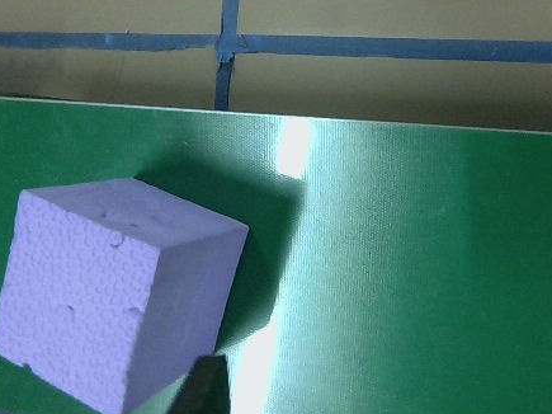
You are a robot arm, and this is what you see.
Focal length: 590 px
<question>Edge to edge, how wide is the purple block at pixel (119, 273)? Report lengths in mm. Return JSON.</question>
<answer>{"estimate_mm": 82}</answer>
<question>distance camera the purple block at pixel (119, 273)
Report lengths in mm. Return JSON.</question>
<answer>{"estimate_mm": 199}</answer>
